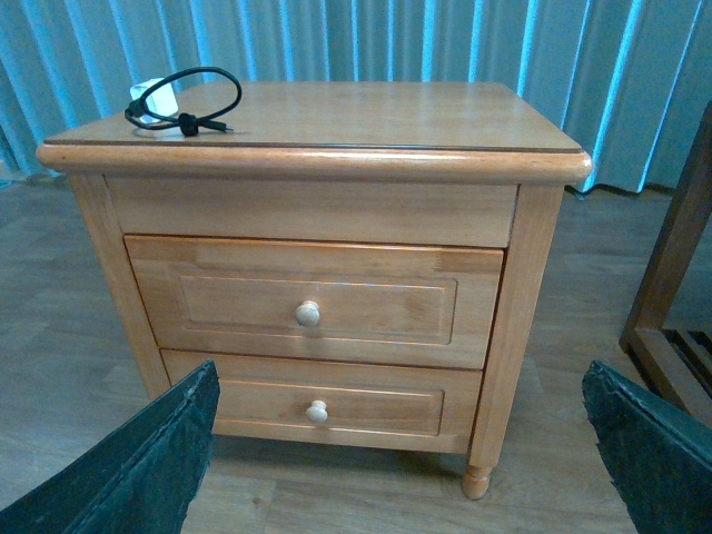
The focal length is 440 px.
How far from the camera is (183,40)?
57.87 inches

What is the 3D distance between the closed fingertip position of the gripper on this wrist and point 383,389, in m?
0.423

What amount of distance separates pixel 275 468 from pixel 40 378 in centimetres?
51.2

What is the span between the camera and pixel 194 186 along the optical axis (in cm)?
40.1

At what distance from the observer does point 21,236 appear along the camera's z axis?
1336 millimetres

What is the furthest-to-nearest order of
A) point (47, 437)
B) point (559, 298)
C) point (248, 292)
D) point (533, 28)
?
point (533, 28) > point (559, 298) > point (47, 437) > point (248, 292)

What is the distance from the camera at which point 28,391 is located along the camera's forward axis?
2.624ft

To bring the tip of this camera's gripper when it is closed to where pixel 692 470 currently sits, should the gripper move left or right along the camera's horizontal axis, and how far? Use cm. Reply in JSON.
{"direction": "right", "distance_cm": 4.4}

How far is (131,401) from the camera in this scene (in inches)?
30.43

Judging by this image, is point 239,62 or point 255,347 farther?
point 239,62

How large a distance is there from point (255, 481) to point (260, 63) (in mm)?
1340

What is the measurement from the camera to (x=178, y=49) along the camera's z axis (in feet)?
4.887

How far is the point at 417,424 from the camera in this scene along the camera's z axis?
53.3 cm

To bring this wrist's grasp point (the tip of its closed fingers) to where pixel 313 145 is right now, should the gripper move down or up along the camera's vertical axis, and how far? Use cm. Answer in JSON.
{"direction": "up", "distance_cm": 12.9}

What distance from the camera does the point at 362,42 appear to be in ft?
4.674

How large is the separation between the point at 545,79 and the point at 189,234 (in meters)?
1.381

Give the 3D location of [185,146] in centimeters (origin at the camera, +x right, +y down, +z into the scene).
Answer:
(-14.8, -10.9, 38.0)

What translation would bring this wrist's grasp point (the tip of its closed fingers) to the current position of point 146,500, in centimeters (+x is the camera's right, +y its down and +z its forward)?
(-4.4, 1.6, -2.6)

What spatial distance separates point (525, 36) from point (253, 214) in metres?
1.315

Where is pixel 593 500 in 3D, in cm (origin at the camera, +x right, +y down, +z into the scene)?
(32.6, 31.3, 60.4)

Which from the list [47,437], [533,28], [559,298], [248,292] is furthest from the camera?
[533,28]

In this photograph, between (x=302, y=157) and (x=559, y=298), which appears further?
(x=559, y=298)

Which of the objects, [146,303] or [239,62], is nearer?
[146,303]

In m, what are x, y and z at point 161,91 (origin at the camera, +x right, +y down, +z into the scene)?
(-0.189, -0.176, 0.427)

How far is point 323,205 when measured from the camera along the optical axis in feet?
1.299

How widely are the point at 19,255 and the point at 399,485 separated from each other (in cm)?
123.0

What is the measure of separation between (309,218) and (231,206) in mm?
73
